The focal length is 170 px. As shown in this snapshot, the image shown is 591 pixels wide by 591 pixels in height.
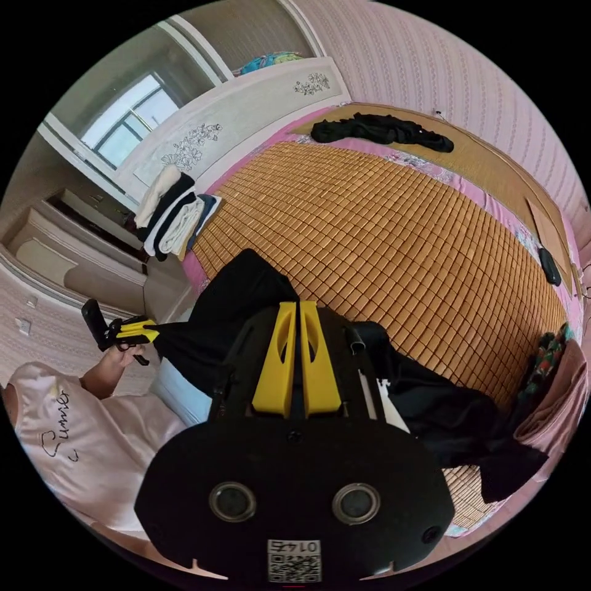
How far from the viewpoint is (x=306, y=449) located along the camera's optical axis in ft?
0.13

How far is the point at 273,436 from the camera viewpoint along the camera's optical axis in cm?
4.4

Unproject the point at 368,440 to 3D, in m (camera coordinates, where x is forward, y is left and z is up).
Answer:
(0.041, -0.024, -0.044)

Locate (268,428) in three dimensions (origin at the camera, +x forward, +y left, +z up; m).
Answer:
(0.046, 0.008, -0.041)

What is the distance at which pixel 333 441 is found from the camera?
0.138 feet

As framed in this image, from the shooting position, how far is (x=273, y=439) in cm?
4.3

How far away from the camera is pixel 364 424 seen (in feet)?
0.15

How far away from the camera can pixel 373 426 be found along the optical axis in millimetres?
45

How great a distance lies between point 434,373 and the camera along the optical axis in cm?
23.3

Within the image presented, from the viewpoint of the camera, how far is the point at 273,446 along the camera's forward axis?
0.136 feet

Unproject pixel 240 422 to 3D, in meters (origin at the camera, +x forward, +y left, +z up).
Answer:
(0.047, 0.018, -0.040)

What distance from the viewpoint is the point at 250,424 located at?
0.154 ft
